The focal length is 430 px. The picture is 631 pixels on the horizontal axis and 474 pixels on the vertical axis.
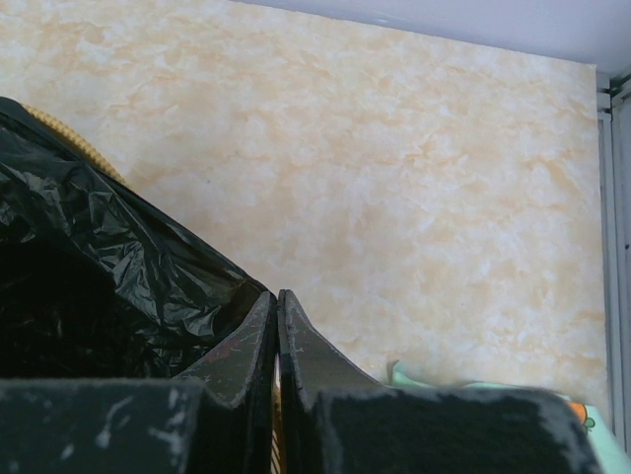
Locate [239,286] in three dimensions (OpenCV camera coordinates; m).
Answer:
(-0.029, 0.019, 0.159)

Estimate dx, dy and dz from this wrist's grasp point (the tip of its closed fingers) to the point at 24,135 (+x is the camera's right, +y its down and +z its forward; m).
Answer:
(-0.108, -0.064, 0.021)

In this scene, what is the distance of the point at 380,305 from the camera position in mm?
470

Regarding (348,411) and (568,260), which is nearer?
(348,411)

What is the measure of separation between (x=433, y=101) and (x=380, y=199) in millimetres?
151

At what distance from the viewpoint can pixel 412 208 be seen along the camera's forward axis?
50.2 cm

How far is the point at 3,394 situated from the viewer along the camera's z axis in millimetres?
32

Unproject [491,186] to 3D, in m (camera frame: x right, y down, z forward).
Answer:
(0.210, -0.061, 0.523)

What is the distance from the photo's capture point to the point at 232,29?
0.525 metres

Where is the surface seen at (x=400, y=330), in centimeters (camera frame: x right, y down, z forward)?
(9.2, 10.1, 46.7)

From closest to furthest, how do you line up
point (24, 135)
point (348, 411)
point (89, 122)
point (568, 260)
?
point (348, 411)
point (24, 135)
point (89, 122)
point (568, 260)

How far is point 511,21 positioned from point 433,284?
34.0 cm

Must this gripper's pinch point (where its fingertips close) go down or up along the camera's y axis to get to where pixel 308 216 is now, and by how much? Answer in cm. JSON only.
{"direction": "up", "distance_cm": 4.4}

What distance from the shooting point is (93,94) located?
0.480 metres

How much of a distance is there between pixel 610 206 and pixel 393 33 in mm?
353

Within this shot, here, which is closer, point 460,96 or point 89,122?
point 89,122

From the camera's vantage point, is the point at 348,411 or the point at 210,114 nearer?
the point at 348,411

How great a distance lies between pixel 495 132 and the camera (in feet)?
1.777

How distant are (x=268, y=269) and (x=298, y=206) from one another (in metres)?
0.078

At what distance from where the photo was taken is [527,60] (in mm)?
574

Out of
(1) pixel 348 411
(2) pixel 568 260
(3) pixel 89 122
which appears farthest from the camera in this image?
(2) pixel 568 260

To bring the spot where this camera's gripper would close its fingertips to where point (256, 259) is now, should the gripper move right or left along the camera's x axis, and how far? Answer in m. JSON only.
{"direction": "left", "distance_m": 0.051}

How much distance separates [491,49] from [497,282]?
30.7 centimetres

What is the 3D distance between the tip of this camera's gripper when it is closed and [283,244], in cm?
32.4

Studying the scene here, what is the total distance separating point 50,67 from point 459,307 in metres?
0.547

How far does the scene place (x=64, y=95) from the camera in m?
0.475

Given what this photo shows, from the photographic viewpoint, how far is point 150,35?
50.8 centimetres
